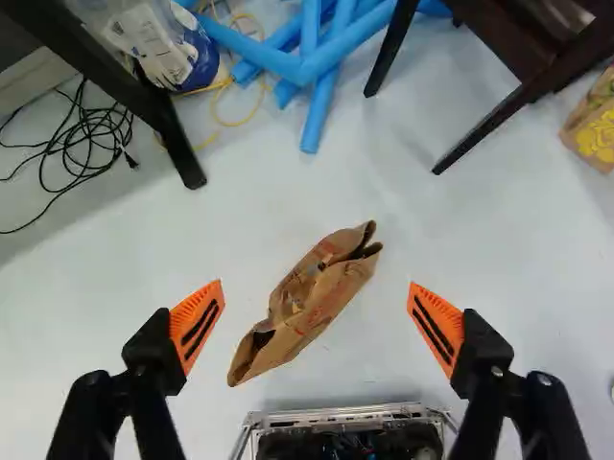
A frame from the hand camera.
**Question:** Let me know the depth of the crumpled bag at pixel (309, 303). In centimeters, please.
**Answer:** 43.2 cm

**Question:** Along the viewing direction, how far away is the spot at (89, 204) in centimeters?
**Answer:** 78.4 cm

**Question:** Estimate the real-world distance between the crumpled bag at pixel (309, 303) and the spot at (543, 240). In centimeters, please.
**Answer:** 84.5 cm

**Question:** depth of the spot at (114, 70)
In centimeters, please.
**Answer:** 50.1 cm

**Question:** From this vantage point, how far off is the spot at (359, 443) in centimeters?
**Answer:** 59.7 cm

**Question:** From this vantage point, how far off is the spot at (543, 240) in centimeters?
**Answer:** 75.0 cm

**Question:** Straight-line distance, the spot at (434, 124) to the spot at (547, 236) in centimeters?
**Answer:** 53.6 cm

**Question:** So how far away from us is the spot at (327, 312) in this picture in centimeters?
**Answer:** 64.3 cm

